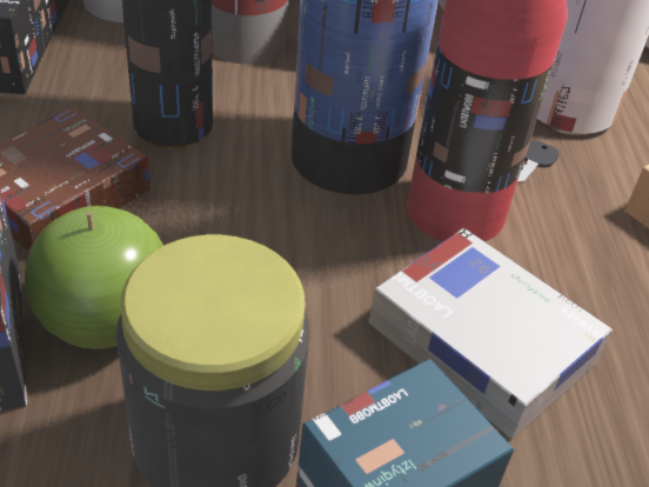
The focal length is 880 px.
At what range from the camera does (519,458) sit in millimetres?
426

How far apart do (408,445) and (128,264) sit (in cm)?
15.6

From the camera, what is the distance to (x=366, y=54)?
1.583 feet

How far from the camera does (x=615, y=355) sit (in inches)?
18.74

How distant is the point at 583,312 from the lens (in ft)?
1.500

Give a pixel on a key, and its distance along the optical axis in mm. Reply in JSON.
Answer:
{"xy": [537, 158], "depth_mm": 587}

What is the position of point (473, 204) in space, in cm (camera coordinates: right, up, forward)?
(8.3, 2.2, 50.5)

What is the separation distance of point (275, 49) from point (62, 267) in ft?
0.989

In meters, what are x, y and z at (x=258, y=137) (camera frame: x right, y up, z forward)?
(-0.044, 0.071, 0.587)

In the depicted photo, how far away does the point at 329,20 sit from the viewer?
1.561ft

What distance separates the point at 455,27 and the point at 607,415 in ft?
0.675

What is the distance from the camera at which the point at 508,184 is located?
504 mm

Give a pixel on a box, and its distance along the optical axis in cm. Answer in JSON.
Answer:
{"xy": [489, 329], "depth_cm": 44.4}

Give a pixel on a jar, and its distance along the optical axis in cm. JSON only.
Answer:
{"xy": [213, 369], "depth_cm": 32.1}

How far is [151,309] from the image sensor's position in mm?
338

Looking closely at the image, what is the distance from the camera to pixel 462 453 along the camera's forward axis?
13.95 inches
